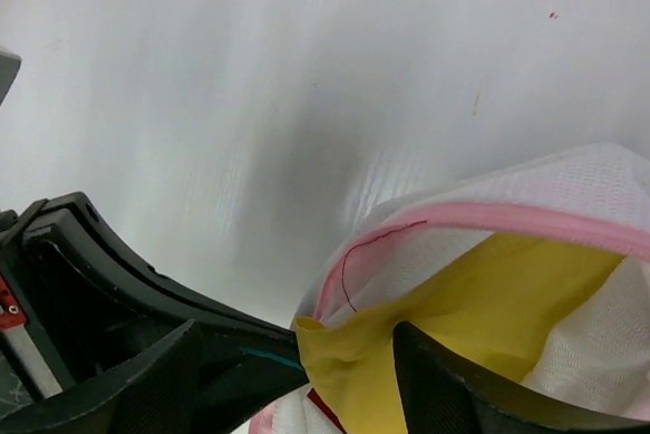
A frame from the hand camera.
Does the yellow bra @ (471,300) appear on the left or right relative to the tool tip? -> Right
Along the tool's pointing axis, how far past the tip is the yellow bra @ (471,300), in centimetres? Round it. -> 2 cm
